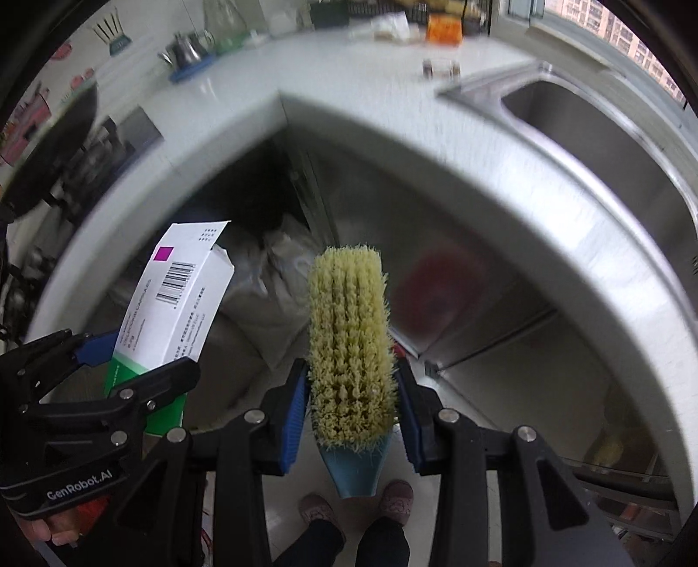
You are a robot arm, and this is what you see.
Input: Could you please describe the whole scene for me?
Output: This is a wide-angle view looking down into a kitchen with a pale countertop, a stove on the left and a metal sink on the right. Black grippers are in the foreground, with a pale-bristled brush held in the middle and a white and green carton held at the left. Below the counter are some bags, and a person's feet can be seen on the floor.
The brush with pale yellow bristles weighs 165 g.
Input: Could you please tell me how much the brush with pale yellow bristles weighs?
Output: 165 g
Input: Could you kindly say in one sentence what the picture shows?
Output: The picture shows black grippers holding a bristled brush and a printed carton in front of a kitchen counter.
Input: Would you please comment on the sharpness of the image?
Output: Somewhat soft, with blurring in places
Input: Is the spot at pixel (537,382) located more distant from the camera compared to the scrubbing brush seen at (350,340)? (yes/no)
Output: yes
